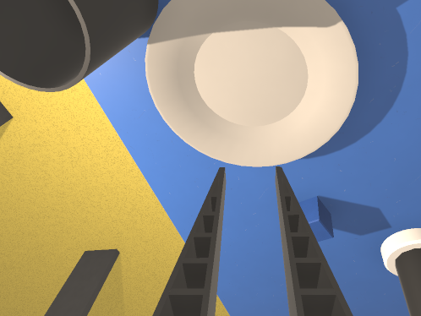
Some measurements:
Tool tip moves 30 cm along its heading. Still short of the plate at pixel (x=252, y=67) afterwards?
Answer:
No.
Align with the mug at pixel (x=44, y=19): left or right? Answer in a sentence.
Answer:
Relative to the gripper, the mug at pixel (x=44, y=19) is on the left.
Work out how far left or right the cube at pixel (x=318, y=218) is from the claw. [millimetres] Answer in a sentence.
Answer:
Taken left-right from the claw, the cube at pixel (x=318, y=218) is located 82 mm to the right.
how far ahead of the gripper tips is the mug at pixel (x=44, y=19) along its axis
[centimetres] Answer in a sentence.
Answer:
The forward distance from the fingertips along the gripper's axis to the mug at pixel (x=44, y=19) is 12.0 cm.
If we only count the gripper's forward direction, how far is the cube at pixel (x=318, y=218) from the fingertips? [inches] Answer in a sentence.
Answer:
The fingertips would draw even with the cube at pixel (x=318, y=218) after a forward move of 4.5 in.
